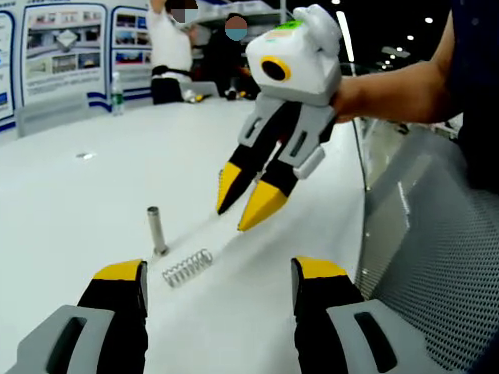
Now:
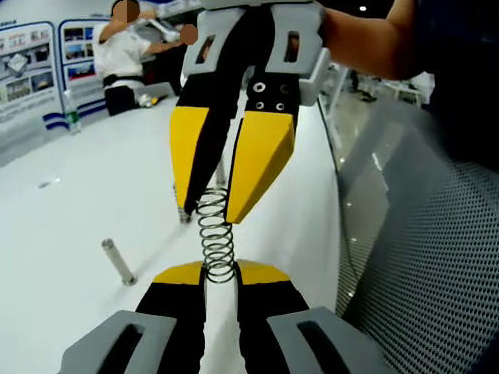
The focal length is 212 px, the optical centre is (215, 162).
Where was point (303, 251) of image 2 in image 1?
[325, 254]
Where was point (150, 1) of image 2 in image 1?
[204, 0]
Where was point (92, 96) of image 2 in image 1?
[137, 83]
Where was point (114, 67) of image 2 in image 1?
[164, 59]
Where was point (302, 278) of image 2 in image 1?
hidden
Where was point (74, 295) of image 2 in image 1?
[101, 257]
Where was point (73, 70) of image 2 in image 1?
[121, 55]
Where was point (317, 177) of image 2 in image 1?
[346, 193]
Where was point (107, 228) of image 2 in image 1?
[146, 201]
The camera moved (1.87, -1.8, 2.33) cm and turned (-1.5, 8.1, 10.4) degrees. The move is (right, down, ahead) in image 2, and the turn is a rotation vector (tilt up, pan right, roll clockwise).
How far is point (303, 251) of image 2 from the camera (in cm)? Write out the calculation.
Same point in image 1: (325, 254)
Lens distortion: too large to triangulate
Estimated depth ≈ 20.2 cm
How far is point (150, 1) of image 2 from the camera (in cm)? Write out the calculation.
Same point in image 1: (204, 0)
Lens distortion: too large to triangulate
Estimated depth ≈ 247.7 cm
